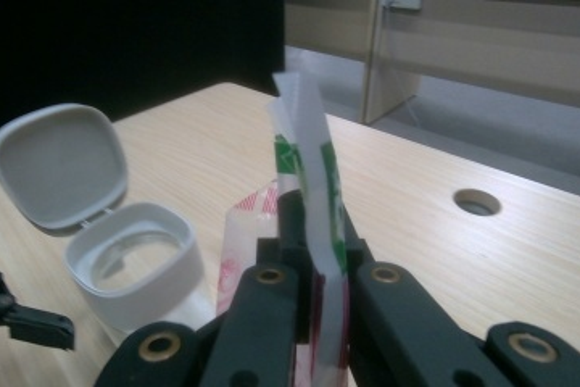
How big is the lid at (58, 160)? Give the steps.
Physical size ≈ 7.7 cm
Edge pixels: (34, 111), (87, 218)
Apparent size = √((87 − 34)² + (218 − 111)²) = 119 px
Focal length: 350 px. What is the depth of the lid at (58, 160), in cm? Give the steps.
Distance = focal length × physical size ÷ apparent size = 350 × 7.7 ÷ 119 = 22.6 cm
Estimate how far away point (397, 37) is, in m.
1.684
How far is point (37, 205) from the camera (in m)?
0.219
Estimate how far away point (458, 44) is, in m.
1.530
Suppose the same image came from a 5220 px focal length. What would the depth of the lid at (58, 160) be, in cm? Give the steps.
Distance = focal length × physical size ÷ apparent size = 5220 × 7.7 ÷ 119 = 337.8 cm
